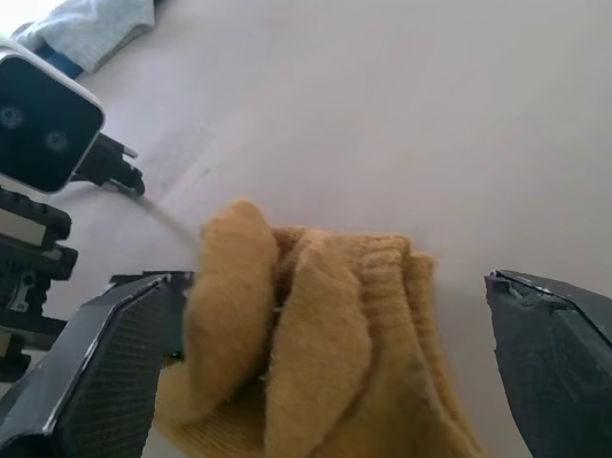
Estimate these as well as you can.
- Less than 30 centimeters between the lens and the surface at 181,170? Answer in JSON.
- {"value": true}
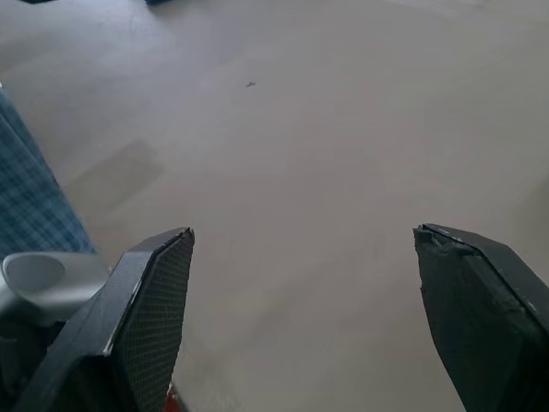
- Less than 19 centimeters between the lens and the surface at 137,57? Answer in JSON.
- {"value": false}
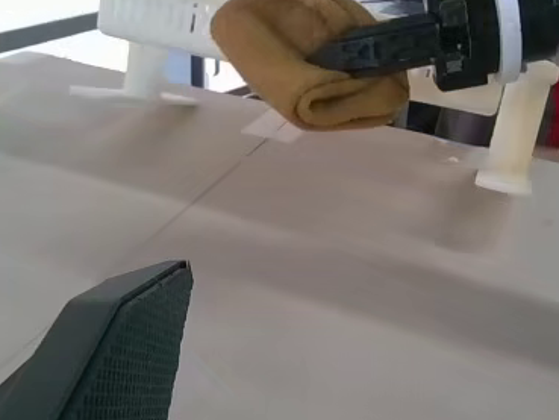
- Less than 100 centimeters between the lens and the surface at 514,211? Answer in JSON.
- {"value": true}
